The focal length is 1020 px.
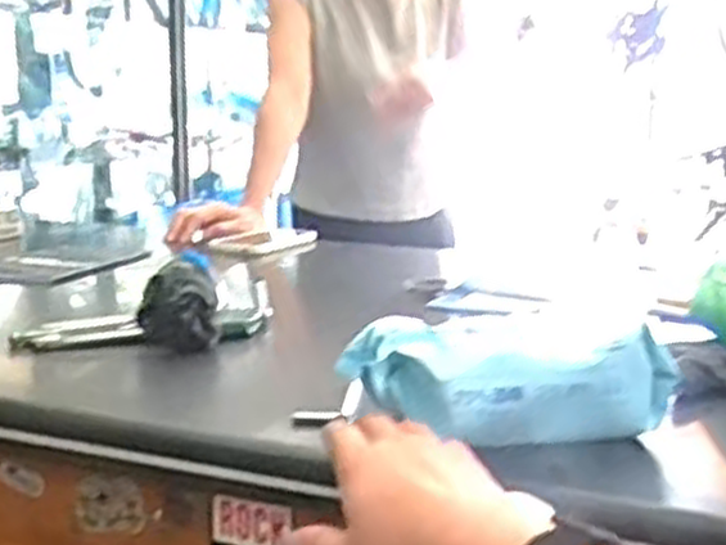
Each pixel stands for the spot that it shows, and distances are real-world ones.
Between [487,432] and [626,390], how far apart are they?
9.5 centimetres

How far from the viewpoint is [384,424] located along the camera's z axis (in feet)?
1.902

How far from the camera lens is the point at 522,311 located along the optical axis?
1.002 m

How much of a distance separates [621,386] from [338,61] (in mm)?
1315

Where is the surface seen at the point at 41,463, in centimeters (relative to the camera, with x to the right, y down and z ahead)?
(-23.9, 14.2, 76.7)

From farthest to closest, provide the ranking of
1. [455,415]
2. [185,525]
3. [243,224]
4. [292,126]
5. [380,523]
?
[292,126], [243,224], [185,525], [455,415], [380,523]

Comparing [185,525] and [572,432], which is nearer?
[572,432]

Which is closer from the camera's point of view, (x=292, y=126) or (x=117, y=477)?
(x=117, y=477)

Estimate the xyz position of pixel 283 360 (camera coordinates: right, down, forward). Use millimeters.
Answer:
(-125, 138, 1605)

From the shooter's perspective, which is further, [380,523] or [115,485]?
[115,485]

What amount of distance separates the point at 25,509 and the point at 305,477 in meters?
0.259

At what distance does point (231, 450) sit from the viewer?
677 mm

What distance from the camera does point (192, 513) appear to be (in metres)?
0.712

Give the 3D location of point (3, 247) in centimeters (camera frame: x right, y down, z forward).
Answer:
(-52.0, -3.6, 149.2)

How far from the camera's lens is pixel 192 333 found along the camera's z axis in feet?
2.834

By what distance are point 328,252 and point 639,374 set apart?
3.863 ft

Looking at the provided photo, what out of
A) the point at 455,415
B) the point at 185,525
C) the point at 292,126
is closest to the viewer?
the point at 455,415

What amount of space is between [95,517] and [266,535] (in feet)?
0.472

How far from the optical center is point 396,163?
1.806 metres

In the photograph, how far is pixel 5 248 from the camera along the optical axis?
1.493m

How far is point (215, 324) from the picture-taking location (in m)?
0.871

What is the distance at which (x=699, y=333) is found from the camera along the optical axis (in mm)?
943

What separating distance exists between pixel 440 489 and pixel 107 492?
1.086 ft
